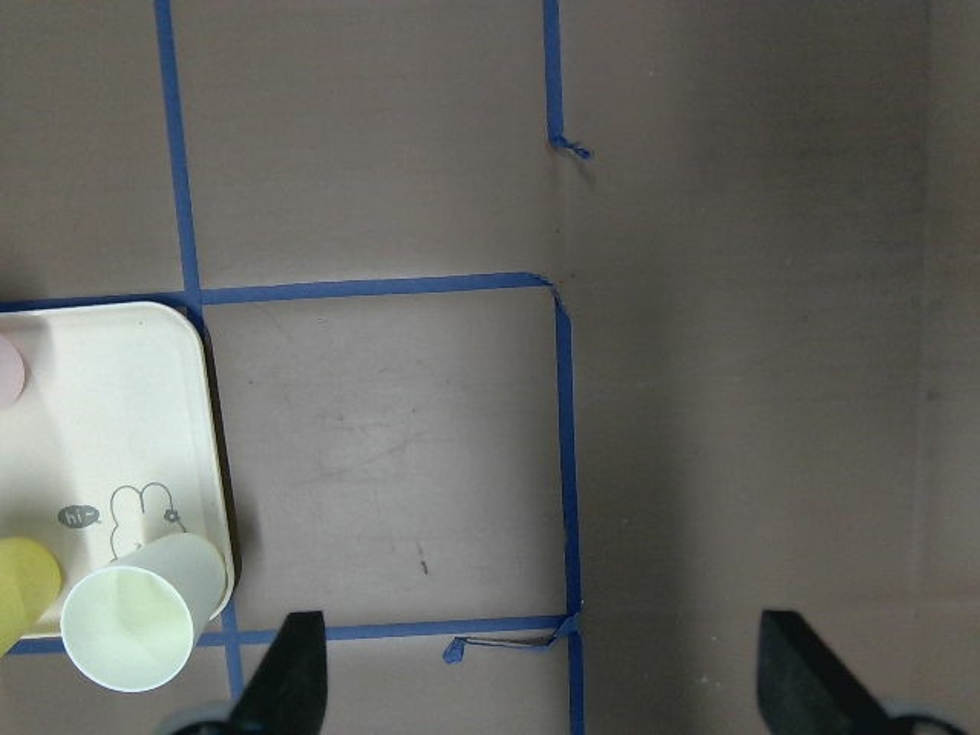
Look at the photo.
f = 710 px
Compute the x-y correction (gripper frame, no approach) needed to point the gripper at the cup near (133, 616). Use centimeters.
24.9 cm to the left; 13.6 cm down

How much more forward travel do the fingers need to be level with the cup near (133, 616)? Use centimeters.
Around 28.6 cm

